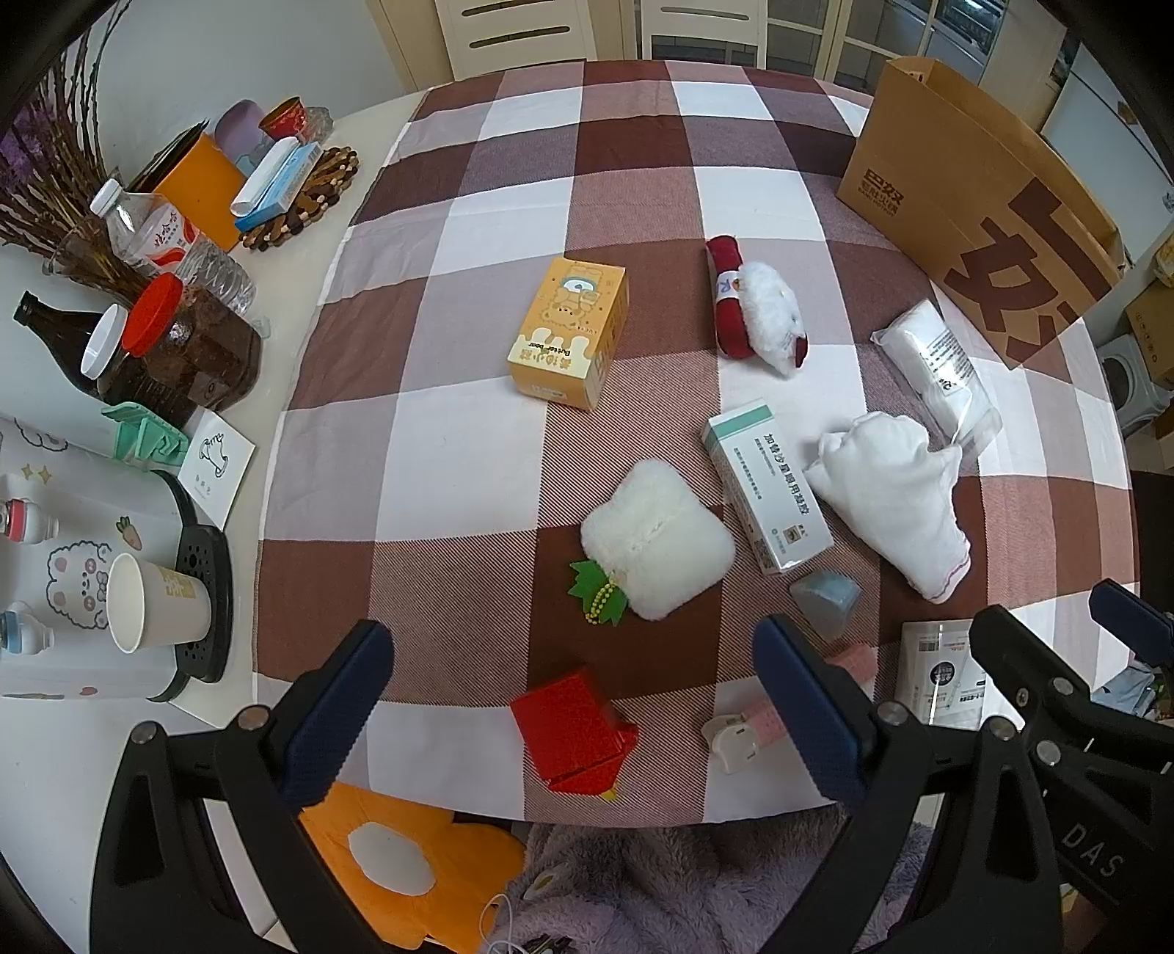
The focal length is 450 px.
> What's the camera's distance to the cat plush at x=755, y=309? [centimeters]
23 cm
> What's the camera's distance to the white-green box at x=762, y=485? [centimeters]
22 cm
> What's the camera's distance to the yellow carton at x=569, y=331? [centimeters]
24 cm
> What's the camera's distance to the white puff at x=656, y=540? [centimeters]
22 cm
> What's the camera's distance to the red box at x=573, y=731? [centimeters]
18 cm
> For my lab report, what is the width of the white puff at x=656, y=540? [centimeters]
6 cm
